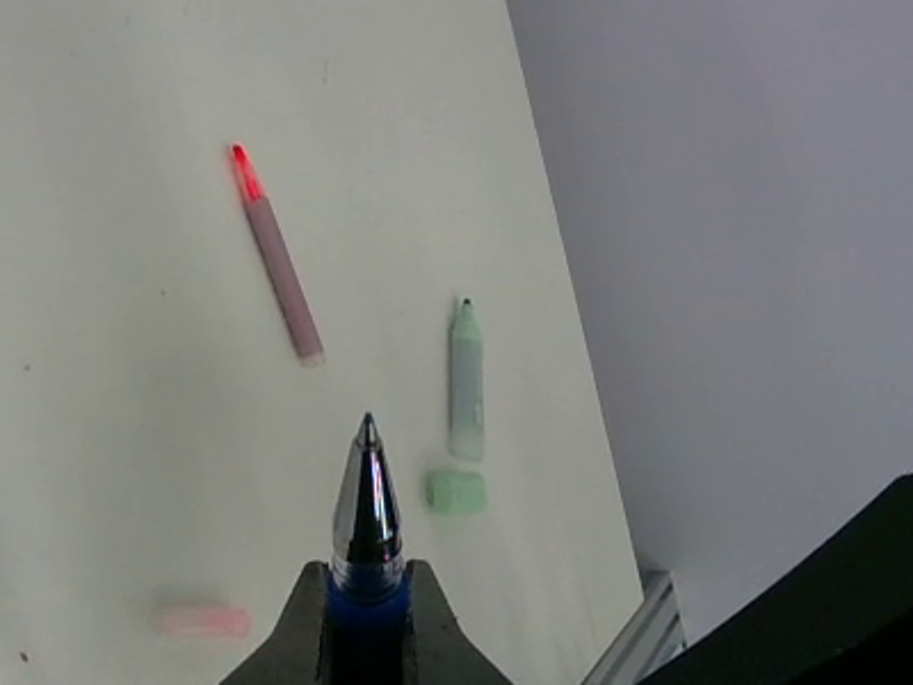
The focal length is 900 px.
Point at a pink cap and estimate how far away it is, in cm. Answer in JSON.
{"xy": [197, 619], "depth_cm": 35.1}
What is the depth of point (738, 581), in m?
0.796
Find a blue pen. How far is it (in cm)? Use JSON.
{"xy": [366, 501], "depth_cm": 10.2}
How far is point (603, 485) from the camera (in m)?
0.729
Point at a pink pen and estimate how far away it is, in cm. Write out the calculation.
Pixel: (279, 261)
Endpoints: (234, 144), (312, 359)
Apparent size = sqrt((312 - 234)^2 + (359 - 144)^2) = 229 px
Actual size ≈ 10.4 cm
Depth = focal length * actual size / apparent size = 900 * 10.4 / 229 = 40.9 cm
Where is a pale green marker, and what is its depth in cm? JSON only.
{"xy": [469, 368], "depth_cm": 54.9}
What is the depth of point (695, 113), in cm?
71.4
